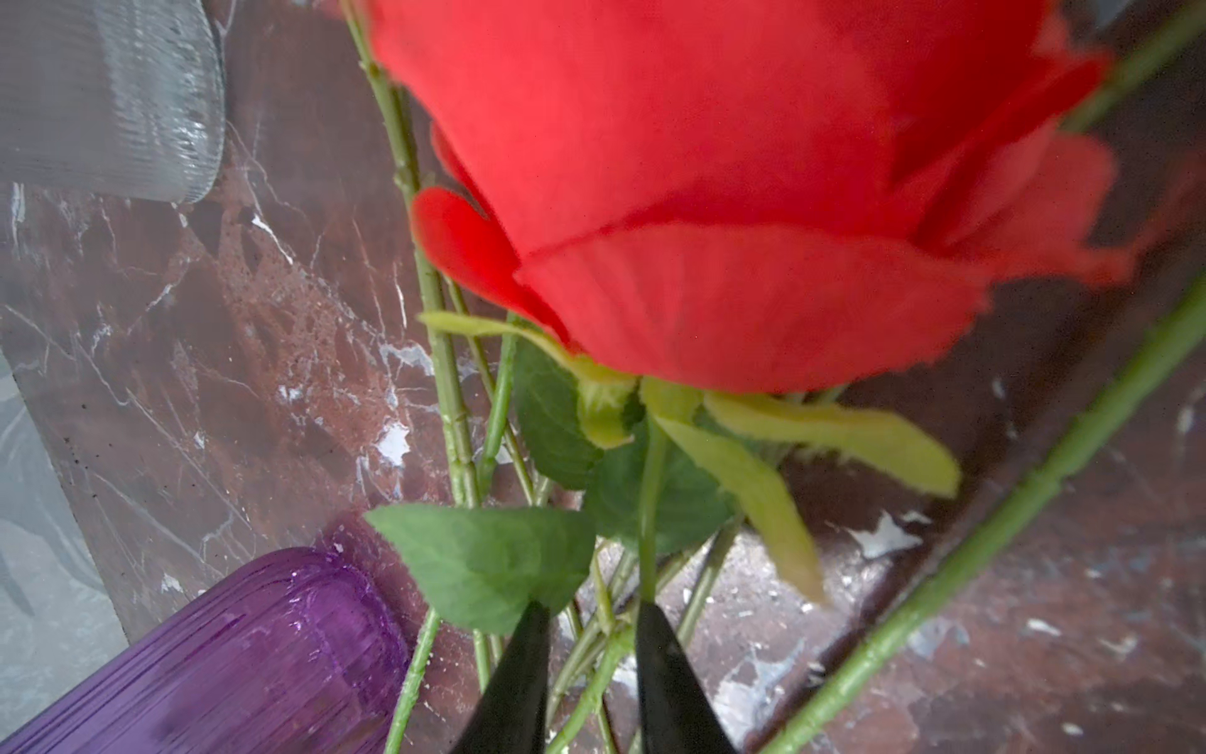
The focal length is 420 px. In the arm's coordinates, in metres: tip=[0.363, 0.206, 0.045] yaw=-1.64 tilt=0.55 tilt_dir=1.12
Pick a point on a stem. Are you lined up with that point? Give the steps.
Stem: at (911, 611)
Going straight down, the gripper lands at: (640, 537)
Gap right in the picture ≈ 0.063 m
Gap up in the picture ≈ 0.006 m (measured parallel to the ground, though from here the point appears below the landing spot)
Picture right, in the arm's axes = (cos(yaw), sin(yaw)) = (cos(-1.64), sin(-1.64)) = (-0.069, -0.998)
Picture up, in the arm's axes = (-sin(yaw), cos(yaw)) = (0.998, -0.069)
Move = gap right * picture right + gap up * picture up = 0.063 * (-0.069, -0.998) + 0.006 * (0.998, -0.069) = (0.002, -0.063) m
New position = tip + move = (0.363, 0.206) + (0.002, -0.063) = (0.365, 0.143) m
Length of the move = sqrt(0.002^2 + (-0.063)^2) = 0.063 m
Lined up (within 0.02 m)? 0.063 >= 0.02, so no
